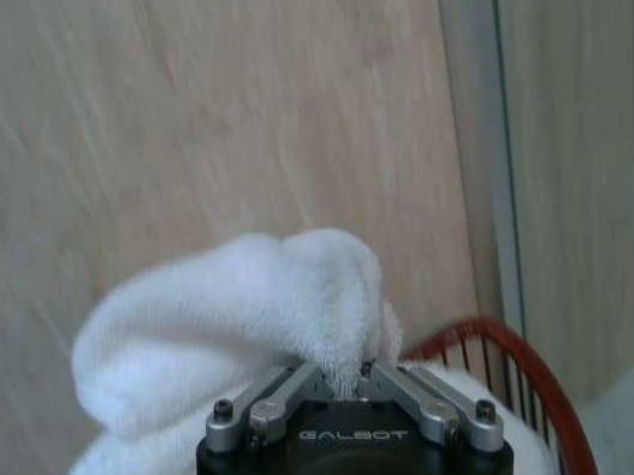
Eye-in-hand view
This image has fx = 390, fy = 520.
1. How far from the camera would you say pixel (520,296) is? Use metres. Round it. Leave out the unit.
0.45
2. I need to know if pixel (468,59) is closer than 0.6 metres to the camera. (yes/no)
Yes
